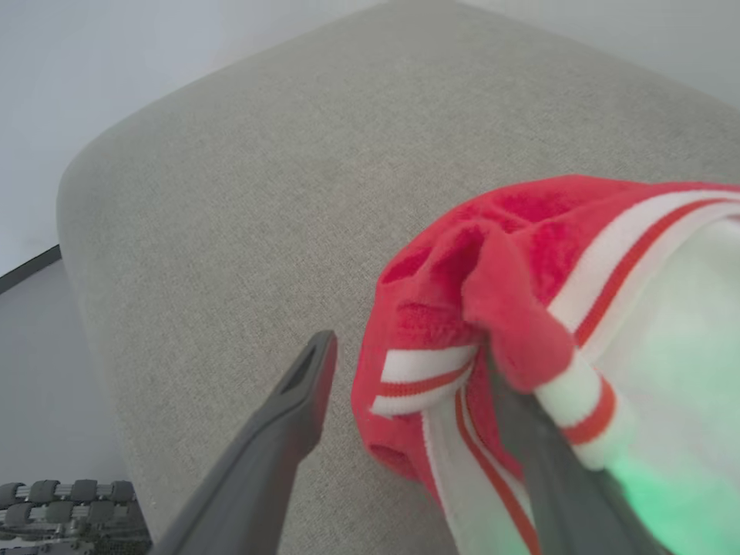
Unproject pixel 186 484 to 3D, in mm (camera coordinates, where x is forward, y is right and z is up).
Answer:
(193, -94, -106)

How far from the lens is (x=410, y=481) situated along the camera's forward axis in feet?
0.508

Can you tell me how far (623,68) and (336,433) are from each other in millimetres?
369

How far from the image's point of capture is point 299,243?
25.2 centimetres

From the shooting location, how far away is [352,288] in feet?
0.721

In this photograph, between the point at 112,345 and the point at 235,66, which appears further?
the point at 235,66

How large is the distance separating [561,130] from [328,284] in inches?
7.66

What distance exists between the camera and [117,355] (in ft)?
0.851

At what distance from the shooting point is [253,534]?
0.061 m

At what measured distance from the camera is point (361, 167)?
0.913 ft

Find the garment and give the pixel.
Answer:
(530, 253)

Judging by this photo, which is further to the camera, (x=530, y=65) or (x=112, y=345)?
(x=530, y=65)

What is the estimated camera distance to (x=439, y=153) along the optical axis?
0.270 meters

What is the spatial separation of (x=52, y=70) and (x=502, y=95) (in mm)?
807

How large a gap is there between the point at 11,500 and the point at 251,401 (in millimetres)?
368

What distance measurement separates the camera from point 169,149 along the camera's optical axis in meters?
0.366

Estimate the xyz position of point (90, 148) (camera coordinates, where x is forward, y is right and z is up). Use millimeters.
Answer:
(424, -288, 133)

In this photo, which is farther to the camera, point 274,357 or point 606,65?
point 606,65
